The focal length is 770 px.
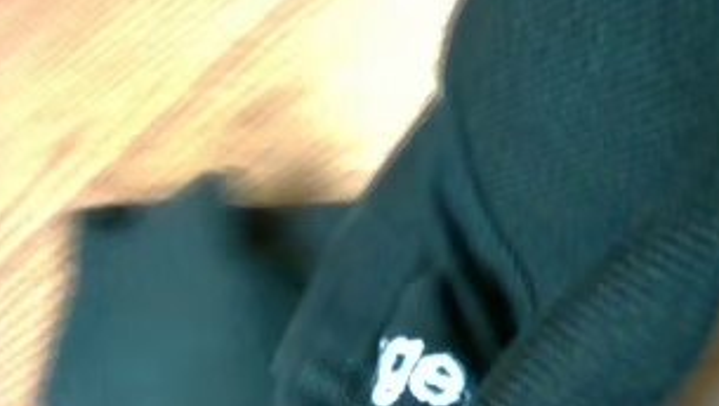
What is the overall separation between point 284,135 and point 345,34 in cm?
4.7

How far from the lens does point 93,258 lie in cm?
36.4

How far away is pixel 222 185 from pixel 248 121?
0.029 m

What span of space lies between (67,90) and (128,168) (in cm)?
5.6

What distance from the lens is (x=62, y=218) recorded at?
38.9cm

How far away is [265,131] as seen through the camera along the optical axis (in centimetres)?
31.3

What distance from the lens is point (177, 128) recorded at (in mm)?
342

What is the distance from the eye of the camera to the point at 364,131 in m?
0.286

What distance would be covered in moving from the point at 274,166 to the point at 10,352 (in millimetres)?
206

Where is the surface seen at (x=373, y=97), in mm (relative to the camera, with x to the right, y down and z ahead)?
(6, -38, 283)

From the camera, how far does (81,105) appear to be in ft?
1.241

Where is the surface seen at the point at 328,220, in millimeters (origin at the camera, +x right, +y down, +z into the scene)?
(-11, 7, 293)

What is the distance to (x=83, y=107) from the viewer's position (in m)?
0.377

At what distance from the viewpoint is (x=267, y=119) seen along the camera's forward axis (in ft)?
1.027

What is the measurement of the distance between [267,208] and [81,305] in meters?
0.117

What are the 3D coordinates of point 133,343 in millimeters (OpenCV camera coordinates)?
(-98, 62, 346)

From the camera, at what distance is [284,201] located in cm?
30.8

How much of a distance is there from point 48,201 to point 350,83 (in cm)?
18.8
